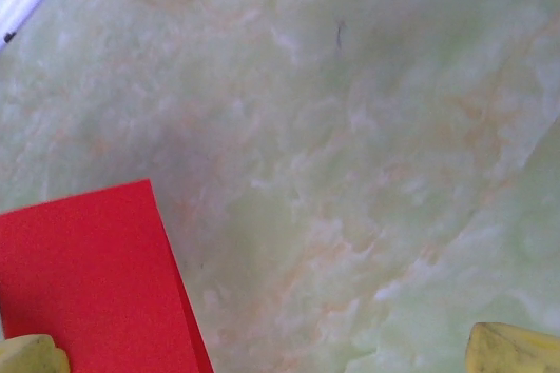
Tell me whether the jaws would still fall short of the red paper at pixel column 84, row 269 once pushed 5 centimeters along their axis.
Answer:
Yep.
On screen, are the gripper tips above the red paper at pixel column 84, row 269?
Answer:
Nope.
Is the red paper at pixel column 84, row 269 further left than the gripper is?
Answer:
Yep.
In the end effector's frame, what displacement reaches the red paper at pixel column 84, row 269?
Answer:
Left 8.6 centimeters, then down 5.0 centimeters, then forward 10.0 centimeters.
